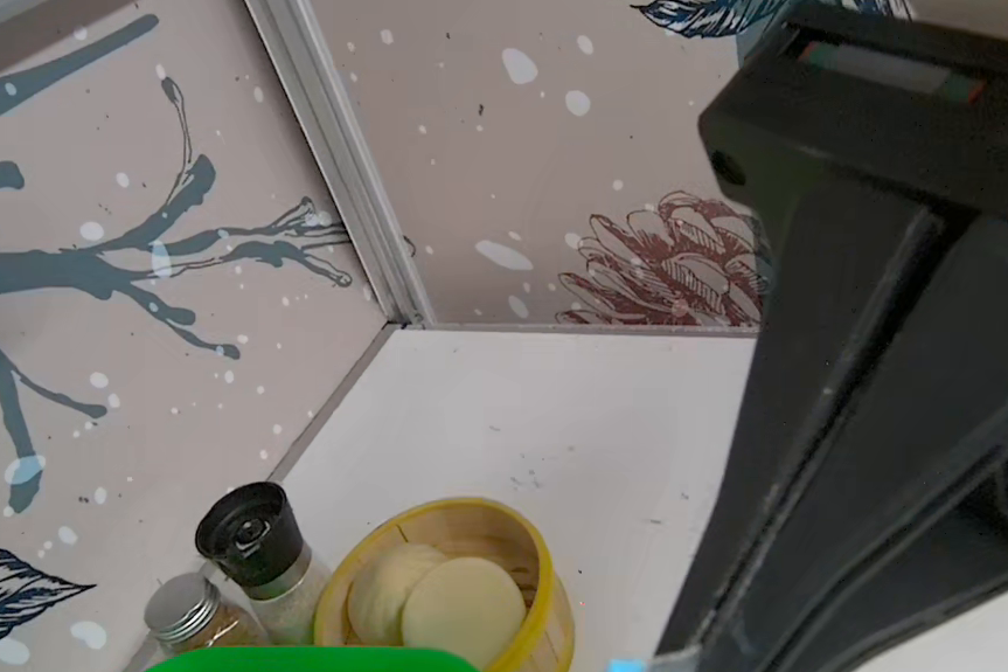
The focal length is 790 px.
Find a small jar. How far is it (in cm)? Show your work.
Location: (248, 534)
Edge pixels: (222, 498), (314, 611)
Size in pixels = sqrt((314 - 222)^2 + (611 - 498)^2) = 146 px
True size ≈ 9.5 cm
Distance = focal length * true size / size in pixels = 790 * 9.5 / 146 = 51.4 cm
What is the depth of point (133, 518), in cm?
67.9
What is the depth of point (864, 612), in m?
0.120
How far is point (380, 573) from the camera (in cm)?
54.1
